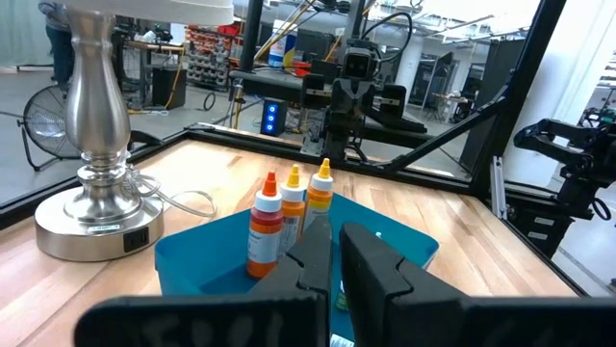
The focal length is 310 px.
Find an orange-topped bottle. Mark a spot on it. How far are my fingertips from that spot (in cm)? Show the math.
Where the fingertips would meet: at (339, 231), depth ≈ 11.0 cm
Orange-topped bottle: at (266, 212), depth ≈ 33.2 cm
Forward = object depth - fingertip depth = 33.2 - 11.0 = 22.2 cm
Right of the fingertips ≈ -5.7 cm
Down from the fingertips ≈ 1.9 cm
Total distance = sqrt(forward^2 + right^2 + down^2) = sqrt(22.2^2 + (-5.7)^2 + 1.9^2) = 23.0 cm
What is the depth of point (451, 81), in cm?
441.5
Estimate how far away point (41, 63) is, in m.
3.894
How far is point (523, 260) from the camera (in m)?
0.581
